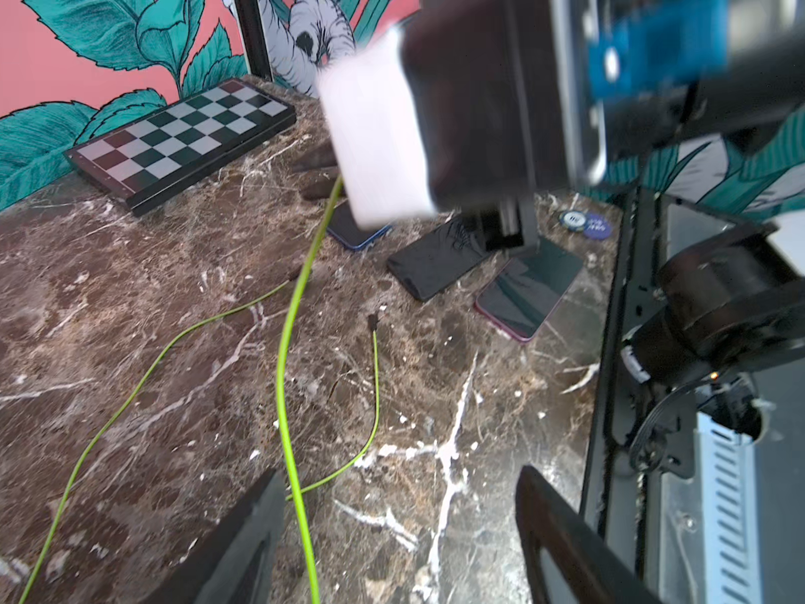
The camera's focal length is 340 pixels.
Prompt: Quick check: the dark phone at (517, 300) wider than 1.3 inches? Answer yes or no.
Response: yes

Prompt: Can you tell how far the dark phone at (517, 300) is from the camera?
Response: The dark phone at (517, 300) has a depth from the camera of 15.3 inches.

